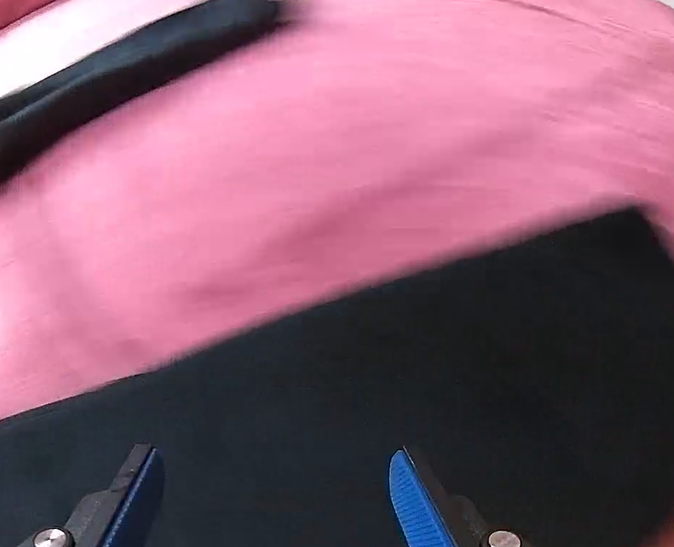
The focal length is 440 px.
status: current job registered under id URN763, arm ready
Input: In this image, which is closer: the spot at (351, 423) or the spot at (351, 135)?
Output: the spot at (351, 423)
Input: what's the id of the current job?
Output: URN763
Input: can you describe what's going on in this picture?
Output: a gripper is held over a large piece of black cloth spread on a pink fabric surface. another dark piece of cloth sits in the top left, and the picture is a bit blurry.
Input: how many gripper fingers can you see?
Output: there are two gripper fingers.
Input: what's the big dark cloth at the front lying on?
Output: a pink fabric surface
